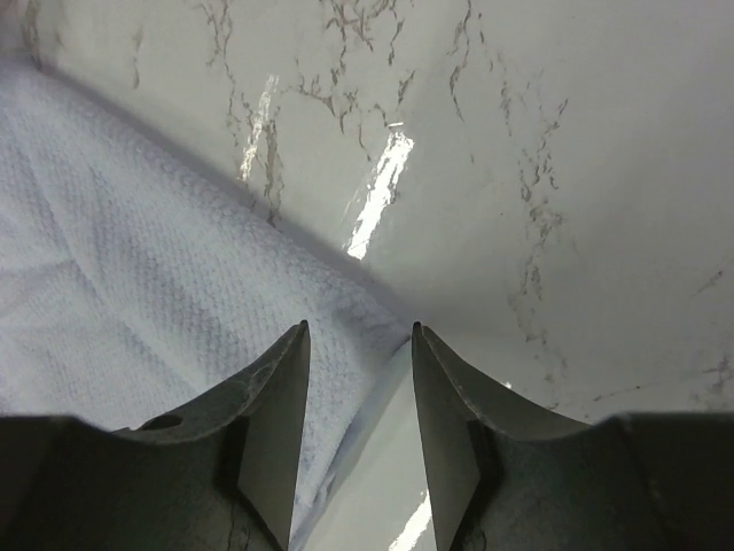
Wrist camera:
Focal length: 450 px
point [468, 24] distance from viewpoint	12.6cm.
estimated depth of point [578, 357]	13.5cm.
point [399, 487] distance from viewpoint	17.7cm.
range to point [147, 21]	17.8cm.
which farther point [372, 124] or point [477, 424]	Point [372, 124].
point [414, 161] distance from lens	14.3cm.
